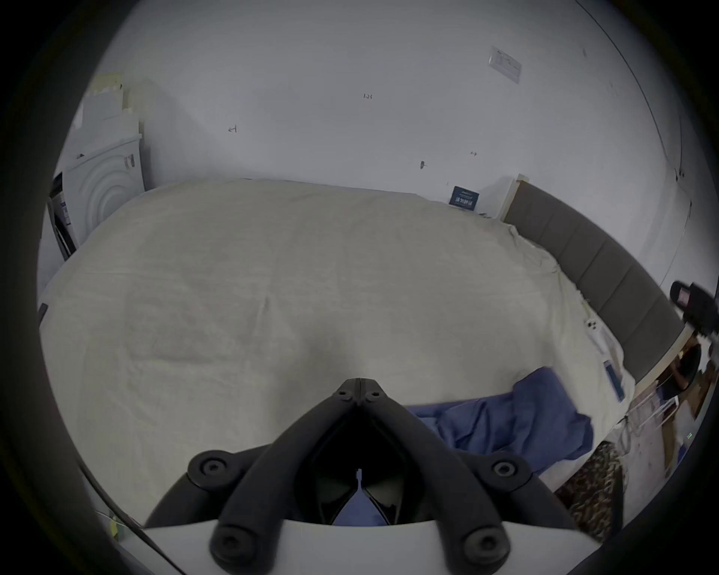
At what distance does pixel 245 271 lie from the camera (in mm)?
358

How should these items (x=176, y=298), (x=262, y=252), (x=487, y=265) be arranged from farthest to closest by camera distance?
(x=487, y=265) > (x=262, y=252) > (x=176, y=298)

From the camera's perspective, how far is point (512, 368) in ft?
1.003

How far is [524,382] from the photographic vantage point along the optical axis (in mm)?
258

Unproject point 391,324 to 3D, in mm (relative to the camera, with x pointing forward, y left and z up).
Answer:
(337, -50, -58)

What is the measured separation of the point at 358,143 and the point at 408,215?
0.479 metres

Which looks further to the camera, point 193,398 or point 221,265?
point 221,265

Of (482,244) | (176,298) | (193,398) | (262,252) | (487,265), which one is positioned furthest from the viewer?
(482,244)

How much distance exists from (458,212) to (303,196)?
734 mm

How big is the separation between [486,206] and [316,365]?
52.04 inches

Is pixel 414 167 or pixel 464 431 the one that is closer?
pixel 464 431

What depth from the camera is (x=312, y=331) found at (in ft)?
0.979

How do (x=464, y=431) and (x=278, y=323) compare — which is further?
(x=278, y=323)

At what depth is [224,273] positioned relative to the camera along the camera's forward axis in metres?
0.345

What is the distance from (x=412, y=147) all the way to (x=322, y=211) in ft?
2.134

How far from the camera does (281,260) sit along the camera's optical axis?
0.399 meters

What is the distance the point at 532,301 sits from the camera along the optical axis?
18.41 inches

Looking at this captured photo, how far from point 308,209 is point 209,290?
409mm

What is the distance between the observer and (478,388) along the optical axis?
27.0 centimetres

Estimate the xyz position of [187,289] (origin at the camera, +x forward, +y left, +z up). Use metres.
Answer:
(0.297, 0.307, -0.003)

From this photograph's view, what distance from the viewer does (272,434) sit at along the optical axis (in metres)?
0.184

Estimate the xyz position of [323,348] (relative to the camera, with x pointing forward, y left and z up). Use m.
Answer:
(0.281, 0.050, -0.083)

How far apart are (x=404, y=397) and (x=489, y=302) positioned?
31.9 centimetres
